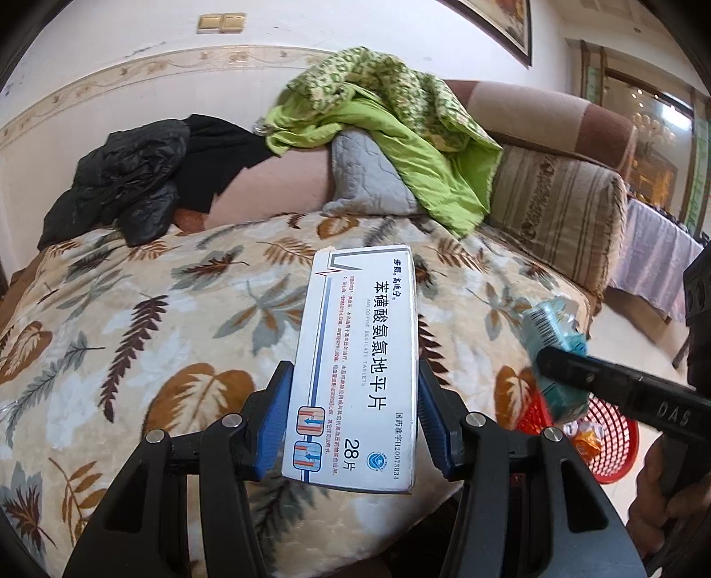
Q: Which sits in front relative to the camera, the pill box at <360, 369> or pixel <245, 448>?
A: It looks like pixel <245, 448> is nearer.
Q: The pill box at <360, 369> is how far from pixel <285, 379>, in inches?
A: Roughly 1.2 inches in a straight line.
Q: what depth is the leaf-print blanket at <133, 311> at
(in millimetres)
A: 316 millimetres from the camera.
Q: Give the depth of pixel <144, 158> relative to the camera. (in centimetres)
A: It's 47.1 centimetres away.
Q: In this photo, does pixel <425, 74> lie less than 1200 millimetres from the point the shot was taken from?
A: yes
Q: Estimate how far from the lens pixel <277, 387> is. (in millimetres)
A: It's 97 millimetres away.
